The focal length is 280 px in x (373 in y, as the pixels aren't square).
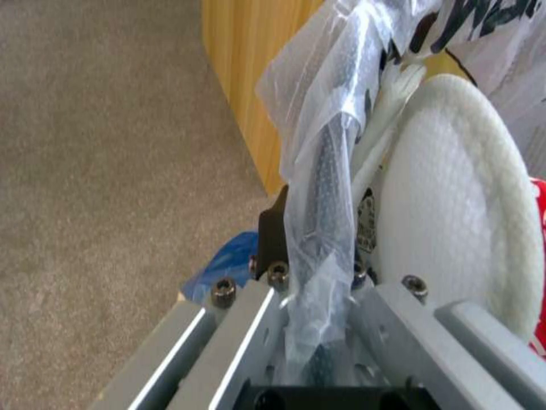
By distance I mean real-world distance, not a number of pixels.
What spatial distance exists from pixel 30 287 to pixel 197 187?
277 mm

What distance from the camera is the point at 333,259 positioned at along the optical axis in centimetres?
10.4

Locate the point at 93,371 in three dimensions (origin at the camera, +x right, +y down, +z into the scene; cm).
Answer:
(-25.1, 17.2, 38.4)

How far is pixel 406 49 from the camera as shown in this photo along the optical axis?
0.131m

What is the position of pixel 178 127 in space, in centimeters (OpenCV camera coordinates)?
(-19.9, -12.7, 58.7)

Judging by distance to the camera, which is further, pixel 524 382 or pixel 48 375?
pixel 48 375

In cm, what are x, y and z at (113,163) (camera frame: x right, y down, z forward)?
(-30.2, -6.3, 52.3)

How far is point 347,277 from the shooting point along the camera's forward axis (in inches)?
4.10

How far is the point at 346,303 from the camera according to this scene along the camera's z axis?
101mm

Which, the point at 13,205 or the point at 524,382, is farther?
the point at 13,205

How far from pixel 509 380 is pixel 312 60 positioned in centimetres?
11.2

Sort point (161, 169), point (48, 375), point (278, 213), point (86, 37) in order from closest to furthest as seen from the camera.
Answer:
point (278, 213) < point (48, 375) < point (161, 169) < point (86, 37)

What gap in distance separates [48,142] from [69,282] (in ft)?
0.739

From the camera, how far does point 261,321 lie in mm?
81

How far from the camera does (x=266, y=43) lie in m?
0.419

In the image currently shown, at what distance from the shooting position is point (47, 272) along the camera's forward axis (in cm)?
42.4

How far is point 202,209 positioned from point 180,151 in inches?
4.46

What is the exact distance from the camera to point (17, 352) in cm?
37.6

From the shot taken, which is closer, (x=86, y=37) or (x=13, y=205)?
(x=13, y=205)

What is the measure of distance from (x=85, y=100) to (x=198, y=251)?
354 millimetres

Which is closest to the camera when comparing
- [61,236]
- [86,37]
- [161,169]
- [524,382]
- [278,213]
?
[524,382]

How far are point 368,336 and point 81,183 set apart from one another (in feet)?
1.815

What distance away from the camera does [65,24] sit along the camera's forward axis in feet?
2.134
